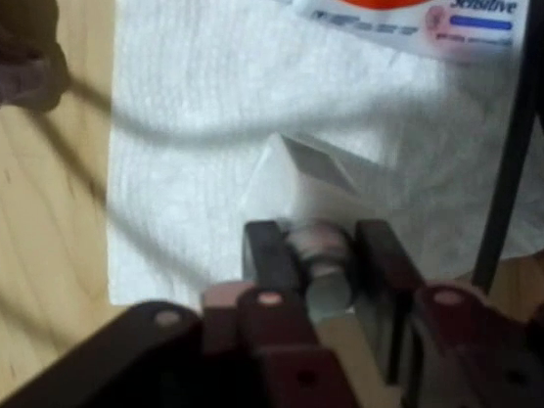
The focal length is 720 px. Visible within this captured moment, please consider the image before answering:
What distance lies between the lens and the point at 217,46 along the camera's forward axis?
231 mm

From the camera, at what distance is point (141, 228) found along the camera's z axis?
24.7cm

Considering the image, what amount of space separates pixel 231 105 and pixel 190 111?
1.4cm

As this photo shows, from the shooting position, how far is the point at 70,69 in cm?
22.9

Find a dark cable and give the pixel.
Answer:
(525, 74)

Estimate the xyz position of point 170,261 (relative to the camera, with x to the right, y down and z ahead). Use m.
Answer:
(-0.036, 0.020, 0.251)

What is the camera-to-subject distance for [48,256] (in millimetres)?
248

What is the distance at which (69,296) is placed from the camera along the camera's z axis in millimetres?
254

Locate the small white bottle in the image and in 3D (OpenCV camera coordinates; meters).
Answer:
(301, 187), at (0.007, -0.004, 0.176)

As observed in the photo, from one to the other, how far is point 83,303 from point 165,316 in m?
0.146

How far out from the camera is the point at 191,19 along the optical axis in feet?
0.746

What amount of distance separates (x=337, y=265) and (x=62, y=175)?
119 millimetres

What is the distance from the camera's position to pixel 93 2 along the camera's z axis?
0.734 feet

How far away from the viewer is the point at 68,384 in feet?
0.328

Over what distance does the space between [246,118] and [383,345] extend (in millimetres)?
106

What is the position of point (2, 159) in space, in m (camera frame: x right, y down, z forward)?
(-0.091, -0.015, 0.235)

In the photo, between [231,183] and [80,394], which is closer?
[80,394]

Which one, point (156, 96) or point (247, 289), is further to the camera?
point (156, 96)

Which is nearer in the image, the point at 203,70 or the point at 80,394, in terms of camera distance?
the point at 80,394

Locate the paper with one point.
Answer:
(168, 171)
